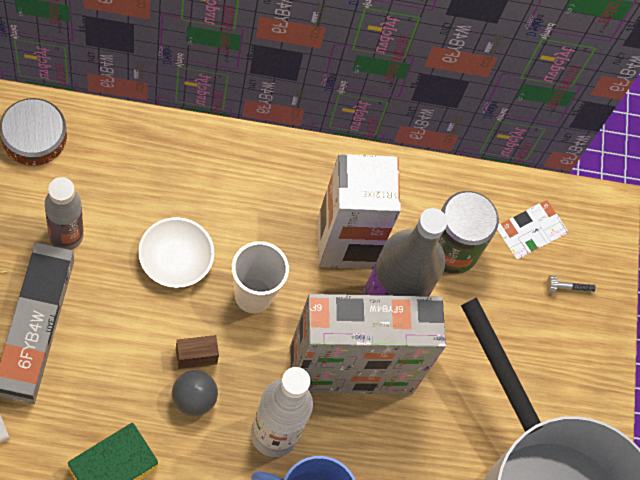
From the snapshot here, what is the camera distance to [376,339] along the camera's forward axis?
1551mm

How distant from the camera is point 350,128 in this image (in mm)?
2296

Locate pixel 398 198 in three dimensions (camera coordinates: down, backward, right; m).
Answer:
(-0.049, -1.628, 0.093)

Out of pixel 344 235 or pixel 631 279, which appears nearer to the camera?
pixel 344 235

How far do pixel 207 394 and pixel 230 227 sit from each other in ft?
0.81

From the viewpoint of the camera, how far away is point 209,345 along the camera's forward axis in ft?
5.55

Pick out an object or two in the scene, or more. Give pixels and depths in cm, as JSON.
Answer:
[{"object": "bottle", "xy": [282, 413], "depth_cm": 154.1}, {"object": "card", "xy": [532, 229], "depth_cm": 185.1}]

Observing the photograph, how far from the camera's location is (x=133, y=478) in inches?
63.92

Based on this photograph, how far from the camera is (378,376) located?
1664 mm

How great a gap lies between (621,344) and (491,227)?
25.1 centimetres

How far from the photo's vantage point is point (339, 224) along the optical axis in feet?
5.44

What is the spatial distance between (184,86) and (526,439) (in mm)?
877

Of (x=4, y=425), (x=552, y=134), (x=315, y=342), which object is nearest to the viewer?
(x=315, y=342)

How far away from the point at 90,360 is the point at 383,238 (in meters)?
0.39

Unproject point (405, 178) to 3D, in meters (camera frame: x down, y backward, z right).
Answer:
(-0.083, -1.856, 0.115)

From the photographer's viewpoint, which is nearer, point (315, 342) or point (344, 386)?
point (315, 342)

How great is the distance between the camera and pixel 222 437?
1689 mm

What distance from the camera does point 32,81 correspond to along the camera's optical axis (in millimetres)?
2277
